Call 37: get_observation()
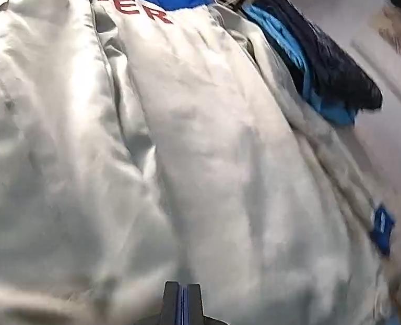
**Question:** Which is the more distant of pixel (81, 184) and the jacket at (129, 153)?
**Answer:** jacket at (129, 153)

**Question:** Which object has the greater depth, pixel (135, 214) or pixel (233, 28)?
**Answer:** pixel (233, 28)

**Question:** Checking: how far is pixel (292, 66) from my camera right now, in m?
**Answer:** 0.65

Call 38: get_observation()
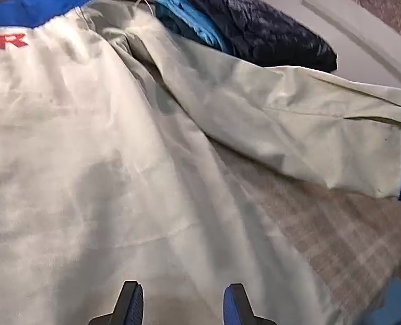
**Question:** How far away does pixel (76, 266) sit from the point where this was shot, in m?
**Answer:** 0.19

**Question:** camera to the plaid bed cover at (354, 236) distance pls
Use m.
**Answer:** 0.35

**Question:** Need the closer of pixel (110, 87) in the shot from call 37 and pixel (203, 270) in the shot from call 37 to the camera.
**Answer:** pixel (203, 270) in the shot from call 37

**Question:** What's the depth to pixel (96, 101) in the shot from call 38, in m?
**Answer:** 0.31

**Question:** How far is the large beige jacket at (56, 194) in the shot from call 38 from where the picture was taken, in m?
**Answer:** 0.22

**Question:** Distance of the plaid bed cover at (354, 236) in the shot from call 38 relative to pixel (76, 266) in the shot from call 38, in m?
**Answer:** 0.31

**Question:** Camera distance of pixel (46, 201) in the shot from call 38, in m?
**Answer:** 0.21

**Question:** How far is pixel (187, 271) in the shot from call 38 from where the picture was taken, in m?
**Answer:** 0.22

